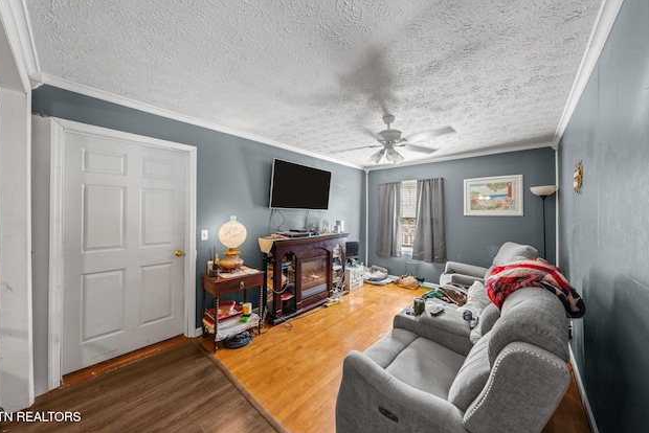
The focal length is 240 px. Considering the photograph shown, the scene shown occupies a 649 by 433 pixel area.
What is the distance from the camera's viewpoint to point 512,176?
3.71 metres

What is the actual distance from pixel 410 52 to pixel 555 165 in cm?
325

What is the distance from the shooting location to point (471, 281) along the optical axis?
3.22 meters

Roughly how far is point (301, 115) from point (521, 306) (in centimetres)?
237

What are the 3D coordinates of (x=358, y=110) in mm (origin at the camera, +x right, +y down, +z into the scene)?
(338, -1073, 2417)

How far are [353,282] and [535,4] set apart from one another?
3.95 m

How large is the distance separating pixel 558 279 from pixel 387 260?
3.95m

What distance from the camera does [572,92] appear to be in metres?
2.02

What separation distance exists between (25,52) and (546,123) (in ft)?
15.1

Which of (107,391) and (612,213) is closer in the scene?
(612,213)

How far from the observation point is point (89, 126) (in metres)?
2.02

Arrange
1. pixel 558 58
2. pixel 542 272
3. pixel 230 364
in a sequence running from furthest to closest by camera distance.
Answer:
pixel 230 364 → pixel 558 58 → pixel 542 272

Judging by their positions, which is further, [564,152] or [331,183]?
[331,183]

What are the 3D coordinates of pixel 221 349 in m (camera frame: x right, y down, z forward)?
(-1.06, 1.36, 2.45)

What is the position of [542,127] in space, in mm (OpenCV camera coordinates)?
(2574, -1060, 2867)

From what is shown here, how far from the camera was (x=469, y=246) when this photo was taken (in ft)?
13.5

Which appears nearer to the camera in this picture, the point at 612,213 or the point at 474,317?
the point at 612,213

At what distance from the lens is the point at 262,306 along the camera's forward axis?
2.91 metres

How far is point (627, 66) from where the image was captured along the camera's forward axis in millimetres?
1102

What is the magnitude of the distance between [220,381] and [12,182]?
2070 millimetres

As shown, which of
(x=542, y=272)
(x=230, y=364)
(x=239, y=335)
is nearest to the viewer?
(x=542, y=272)

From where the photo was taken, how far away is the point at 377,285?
469 cm

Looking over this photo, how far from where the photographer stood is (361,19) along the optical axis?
1.27m
